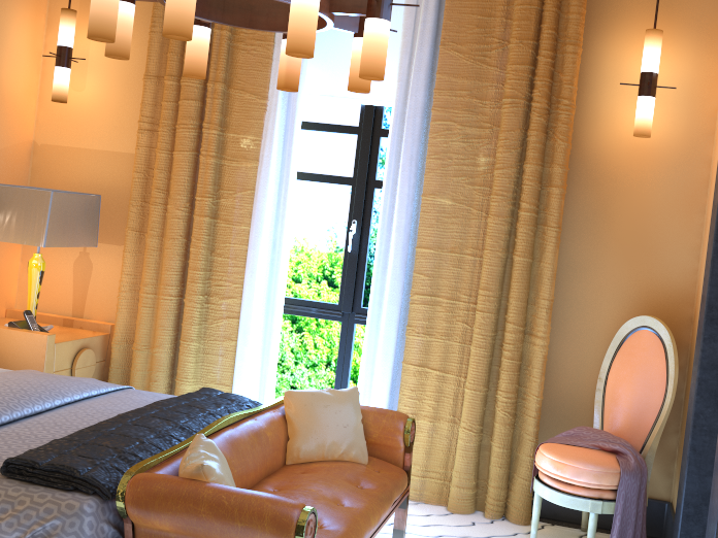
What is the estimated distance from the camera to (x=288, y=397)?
4.08 metres

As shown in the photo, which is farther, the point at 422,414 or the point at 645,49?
the point at 422,414

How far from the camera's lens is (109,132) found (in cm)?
548

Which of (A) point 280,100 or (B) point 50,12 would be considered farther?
(B) point 50,12

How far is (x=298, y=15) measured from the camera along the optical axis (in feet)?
9.04

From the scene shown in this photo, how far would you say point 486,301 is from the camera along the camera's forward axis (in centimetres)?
467

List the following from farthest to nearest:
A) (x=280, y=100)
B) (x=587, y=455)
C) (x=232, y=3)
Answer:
(x=280, y=100) > (x=587, y=455) > (x=232, y=3)

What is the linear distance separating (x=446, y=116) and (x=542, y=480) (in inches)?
75.0

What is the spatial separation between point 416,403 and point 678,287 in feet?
4.91

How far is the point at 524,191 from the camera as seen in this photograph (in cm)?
462

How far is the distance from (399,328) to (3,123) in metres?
2.55

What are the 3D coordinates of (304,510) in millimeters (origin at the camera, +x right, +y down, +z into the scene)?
(-159, 720, 2767)

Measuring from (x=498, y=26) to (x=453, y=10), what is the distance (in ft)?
0.84

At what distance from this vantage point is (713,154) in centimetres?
456

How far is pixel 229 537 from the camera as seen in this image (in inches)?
110

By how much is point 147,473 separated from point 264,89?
2.68 m

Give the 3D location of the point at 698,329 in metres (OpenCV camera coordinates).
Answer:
(1.51, 0.27, 3.99)

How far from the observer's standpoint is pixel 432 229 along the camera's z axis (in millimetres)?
4816

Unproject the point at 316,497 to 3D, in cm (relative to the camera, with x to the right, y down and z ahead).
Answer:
(-16, 86, 349)

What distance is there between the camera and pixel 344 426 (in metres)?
4.03

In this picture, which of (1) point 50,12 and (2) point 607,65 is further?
(1) point 50,12

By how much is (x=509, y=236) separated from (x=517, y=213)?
0.44 feet

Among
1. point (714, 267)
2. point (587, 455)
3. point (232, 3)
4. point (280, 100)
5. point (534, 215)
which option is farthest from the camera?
point (280, 100)
